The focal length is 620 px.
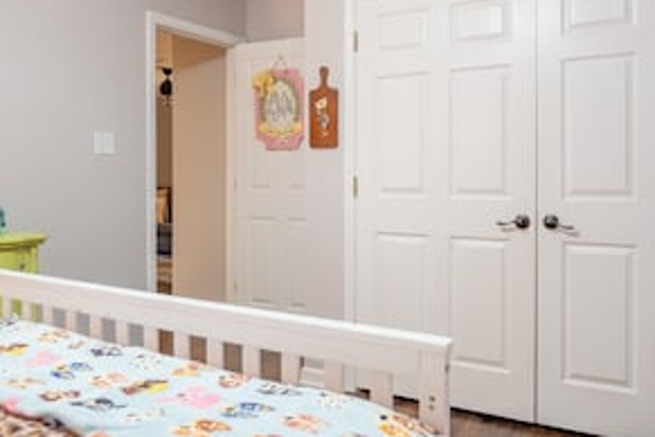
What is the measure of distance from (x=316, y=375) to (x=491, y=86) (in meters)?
1.88

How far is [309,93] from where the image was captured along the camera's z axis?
10.6 feet

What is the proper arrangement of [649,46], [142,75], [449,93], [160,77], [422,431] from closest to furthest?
[422,431]
[649,46]
[449,93]
[142,75]
[160,77]

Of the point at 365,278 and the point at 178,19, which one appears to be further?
the point at 178,19

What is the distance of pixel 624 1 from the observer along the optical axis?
7.97 ft

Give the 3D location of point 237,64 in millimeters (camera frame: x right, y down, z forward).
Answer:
(-612, -1068, 4176)

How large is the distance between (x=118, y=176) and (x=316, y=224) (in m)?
1.20

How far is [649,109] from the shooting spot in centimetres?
241

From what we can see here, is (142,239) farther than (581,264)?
Yes

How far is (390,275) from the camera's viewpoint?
308cm

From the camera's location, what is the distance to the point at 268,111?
405cm

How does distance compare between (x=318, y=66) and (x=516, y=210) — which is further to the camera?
(x=318, y=66)

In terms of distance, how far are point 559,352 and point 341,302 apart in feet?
3.60

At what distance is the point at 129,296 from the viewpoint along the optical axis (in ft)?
5.61

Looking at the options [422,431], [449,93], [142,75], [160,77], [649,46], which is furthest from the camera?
[160,77]

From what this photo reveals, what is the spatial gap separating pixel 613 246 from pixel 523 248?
0.37m

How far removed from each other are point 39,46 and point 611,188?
2.79 m

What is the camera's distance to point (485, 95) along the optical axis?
277 centimetres

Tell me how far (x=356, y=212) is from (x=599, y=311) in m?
1.22

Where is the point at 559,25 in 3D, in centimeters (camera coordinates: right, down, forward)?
(100, -83, 257)

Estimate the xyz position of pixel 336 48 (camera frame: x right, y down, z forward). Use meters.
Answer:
(0.05, -0.89, 3.16)

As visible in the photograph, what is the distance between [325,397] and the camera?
1227mm

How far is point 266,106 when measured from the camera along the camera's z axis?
13.3ft
